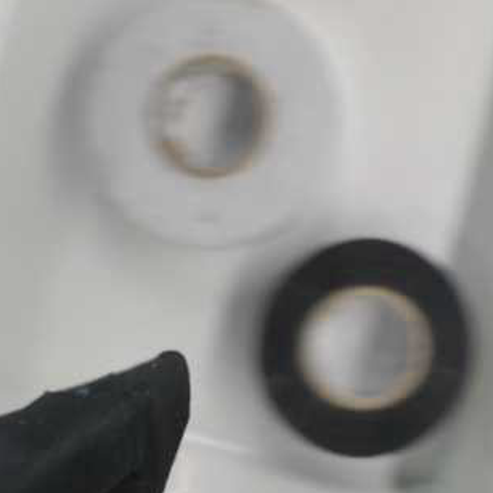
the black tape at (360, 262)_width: 6.1 cm.
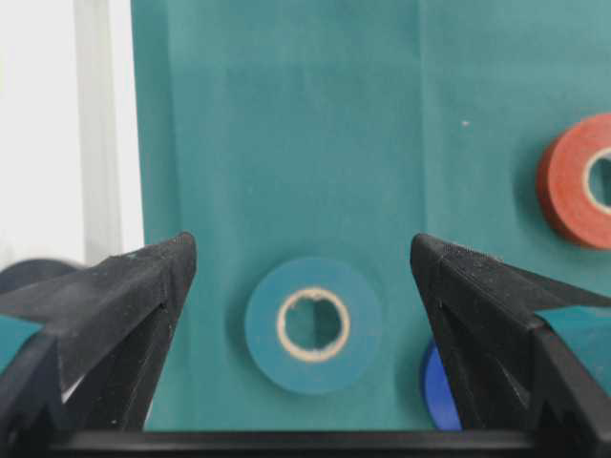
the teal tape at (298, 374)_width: 7.0 cm.
